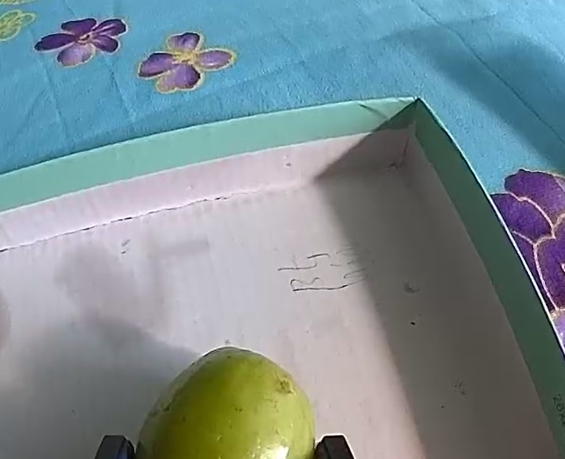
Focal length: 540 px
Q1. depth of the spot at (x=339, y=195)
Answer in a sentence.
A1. Looking through the camera, the spot at (x=339, y=195) is about 184 mm away.

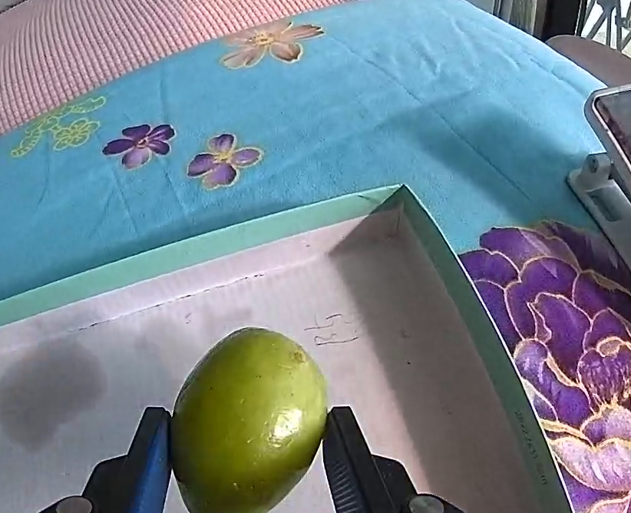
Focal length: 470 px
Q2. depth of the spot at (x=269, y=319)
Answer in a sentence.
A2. Looking through the camera, the spot at (x=269, y=319) is about 195 mm away.

